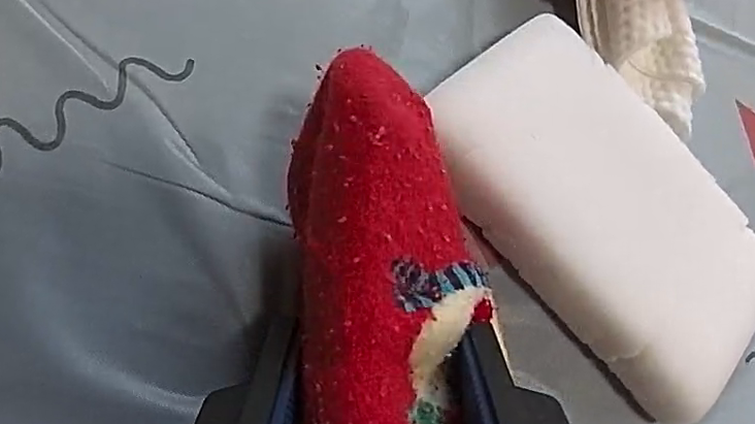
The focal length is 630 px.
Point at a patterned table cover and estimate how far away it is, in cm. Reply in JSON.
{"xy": [31, 275], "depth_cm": 11.5}
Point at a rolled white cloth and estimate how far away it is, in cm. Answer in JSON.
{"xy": [641, 37], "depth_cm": 17.0}
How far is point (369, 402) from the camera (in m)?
0.092
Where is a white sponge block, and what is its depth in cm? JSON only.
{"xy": [599, 214], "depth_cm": 13.8}
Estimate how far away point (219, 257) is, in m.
0.129
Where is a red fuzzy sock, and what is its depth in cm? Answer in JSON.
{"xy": [375, 304], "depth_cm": 10.0}
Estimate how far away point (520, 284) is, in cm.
14.4
